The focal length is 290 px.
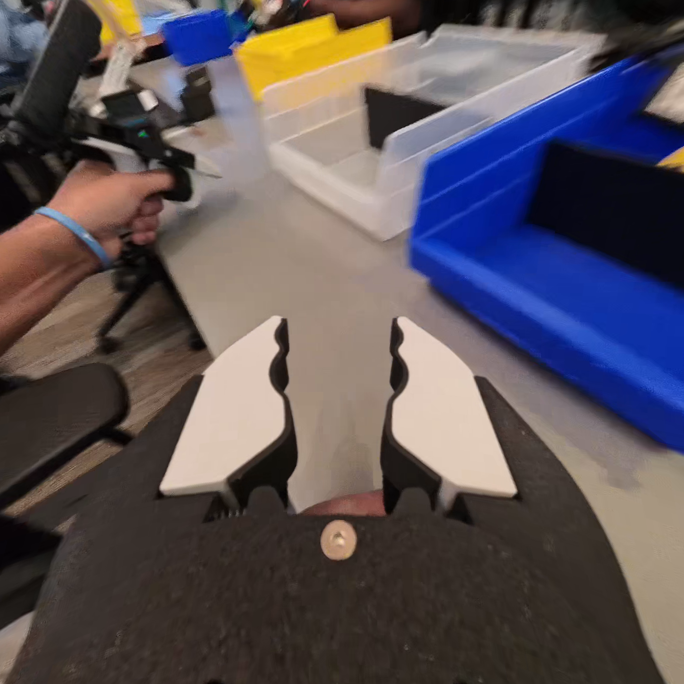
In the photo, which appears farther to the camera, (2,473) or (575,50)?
(575,50)

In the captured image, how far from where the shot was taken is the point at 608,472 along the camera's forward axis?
16.1 cm

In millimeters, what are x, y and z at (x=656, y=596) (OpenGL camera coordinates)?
(143, -116, -131)

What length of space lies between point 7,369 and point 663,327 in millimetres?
1907

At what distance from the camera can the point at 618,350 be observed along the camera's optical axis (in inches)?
5.85

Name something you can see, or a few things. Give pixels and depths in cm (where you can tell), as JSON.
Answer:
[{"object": "black chair", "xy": [56, 418], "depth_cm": 20.5}, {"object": "yellow bin", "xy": [296, 48]}, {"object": "clear bin", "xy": [333, 177]}, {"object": "blue bin", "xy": [518, 296], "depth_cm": 17.7}, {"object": "grey table", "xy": [314, 258], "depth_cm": 30.0}]

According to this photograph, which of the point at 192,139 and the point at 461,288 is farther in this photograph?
the point at 192,139

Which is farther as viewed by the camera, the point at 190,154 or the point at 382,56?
the point at 382,56

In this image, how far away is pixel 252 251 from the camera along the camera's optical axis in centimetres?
31.9

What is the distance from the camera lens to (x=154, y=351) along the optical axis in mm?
1149

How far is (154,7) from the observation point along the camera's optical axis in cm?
166.6

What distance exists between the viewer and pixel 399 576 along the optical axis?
0.148ft

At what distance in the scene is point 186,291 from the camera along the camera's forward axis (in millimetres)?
292

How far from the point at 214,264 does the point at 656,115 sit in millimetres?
428

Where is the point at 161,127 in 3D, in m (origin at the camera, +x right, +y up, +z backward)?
(-0.418, 0.496, -0.664)

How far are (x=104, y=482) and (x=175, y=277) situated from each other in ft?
0.966

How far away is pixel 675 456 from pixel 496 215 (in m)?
0.210

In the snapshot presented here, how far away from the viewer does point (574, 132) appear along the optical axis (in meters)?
0.257
